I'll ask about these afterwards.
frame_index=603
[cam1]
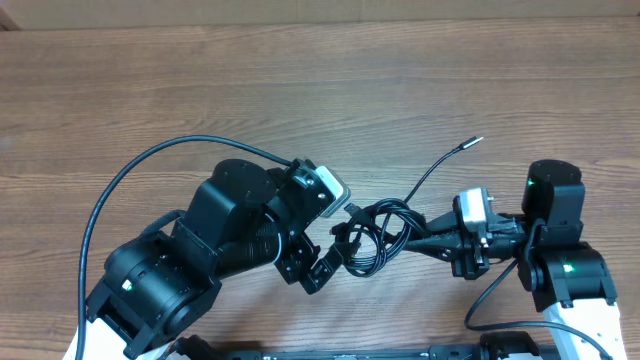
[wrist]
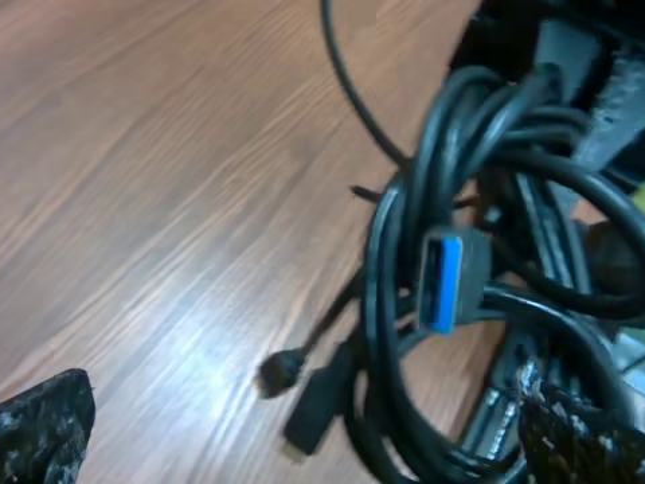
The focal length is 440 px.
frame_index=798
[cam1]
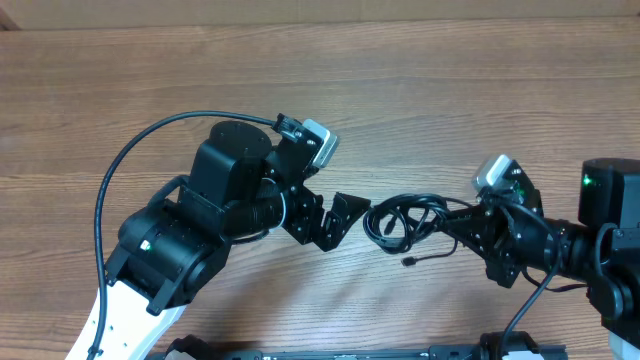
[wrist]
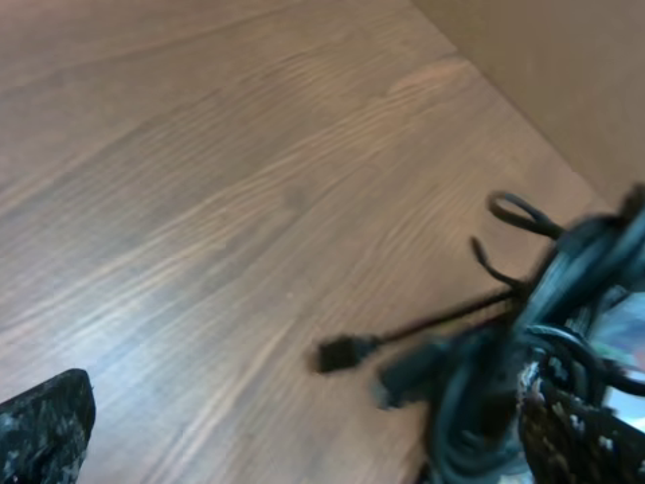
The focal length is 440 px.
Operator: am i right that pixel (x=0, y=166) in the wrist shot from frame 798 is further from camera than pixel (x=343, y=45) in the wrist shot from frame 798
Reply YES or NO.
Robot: NO
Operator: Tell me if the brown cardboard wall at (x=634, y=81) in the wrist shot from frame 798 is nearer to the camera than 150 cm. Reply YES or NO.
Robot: YES
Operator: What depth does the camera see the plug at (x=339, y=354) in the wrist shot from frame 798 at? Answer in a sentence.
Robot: The camera is 47.5 cm from the plug at (x=339, y=354) in the wrist shot from frame 798.
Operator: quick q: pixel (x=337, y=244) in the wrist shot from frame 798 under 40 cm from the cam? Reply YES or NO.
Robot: NO
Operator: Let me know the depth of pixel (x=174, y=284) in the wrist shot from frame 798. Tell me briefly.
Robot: Approximately 43.4 cm.
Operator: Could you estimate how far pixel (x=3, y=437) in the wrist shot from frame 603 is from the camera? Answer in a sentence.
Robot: I'd say 6.7 cm.
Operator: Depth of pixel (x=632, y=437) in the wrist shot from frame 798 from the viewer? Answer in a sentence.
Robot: I'd say 6.8 cm.
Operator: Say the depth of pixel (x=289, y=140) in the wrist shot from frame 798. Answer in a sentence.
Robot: Its depth is about 57.5 cm.
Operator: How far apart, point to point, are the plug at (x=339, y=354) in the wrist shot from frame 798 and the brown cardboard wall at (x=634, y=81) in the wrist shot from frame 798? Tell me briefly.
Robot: Around 64.2 cm.
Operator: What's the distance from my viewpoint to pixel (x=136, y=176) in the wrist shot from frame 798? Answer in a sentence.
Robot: That's 46.6 cm.
